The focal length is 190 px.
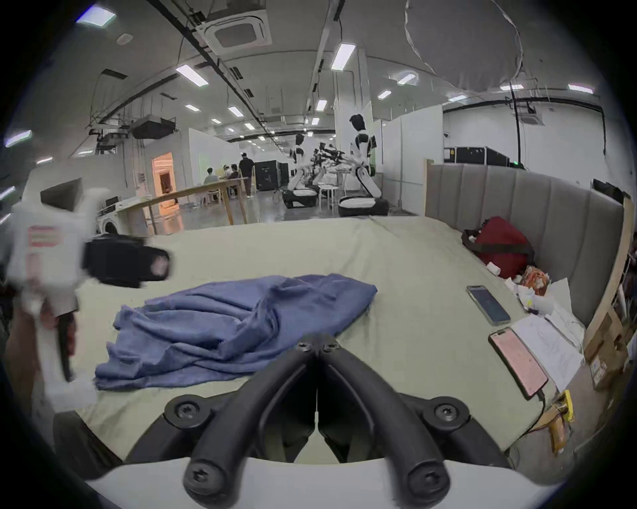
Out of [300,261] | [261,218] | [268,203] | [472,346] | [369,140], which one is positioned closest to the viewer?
[472,346]

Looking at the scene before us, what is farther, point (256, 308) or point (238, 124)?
point (238, 124)

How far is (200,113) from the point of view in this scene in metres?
5.26

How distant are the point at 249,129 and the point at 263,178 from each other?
230.1 centimetres

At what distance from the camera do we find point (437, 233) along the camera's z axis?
2.522ft

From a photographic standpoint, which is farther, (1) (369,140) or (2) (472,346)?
(1) (369,140)

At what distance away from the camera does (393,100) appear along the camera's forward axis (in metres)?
5.78

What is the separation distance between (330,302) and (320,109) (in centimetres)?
770.5

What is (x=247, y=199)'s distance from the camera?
5871 mm

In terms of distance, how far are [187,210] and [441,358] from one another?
7.41 m

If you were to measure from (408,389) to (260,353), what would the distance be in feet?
0.74

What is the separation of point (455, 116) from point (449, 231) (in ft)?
27.32

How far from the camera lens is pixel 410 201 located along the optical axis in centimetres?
290.1

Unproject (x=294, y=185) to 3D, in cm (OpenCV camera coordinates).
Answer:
(-50.8, -143.9, 372.0)

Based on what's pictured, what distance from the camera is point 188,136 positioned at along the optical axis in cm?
475.9

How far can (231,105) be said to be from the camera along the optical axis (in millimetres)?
4955

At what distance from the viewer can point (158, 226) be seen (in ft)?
13.32

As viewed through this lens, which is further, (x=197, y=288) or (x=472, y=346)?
(x=197, y=288)

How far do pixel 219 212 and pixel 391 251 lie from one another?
16.857 feet

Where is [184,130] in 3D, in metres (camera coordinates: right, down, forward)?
(-4.793, -4.465, 4.645)

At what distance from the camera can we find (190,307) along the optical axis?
310 millimetres

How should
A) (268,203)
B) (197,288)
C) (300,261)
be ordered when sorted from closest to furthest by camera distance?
(197,288) → (300,261) → (268,203)

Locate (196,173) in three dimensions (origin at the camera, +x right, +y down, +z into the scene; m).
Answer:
(-4.475, -2.988, 5.539)
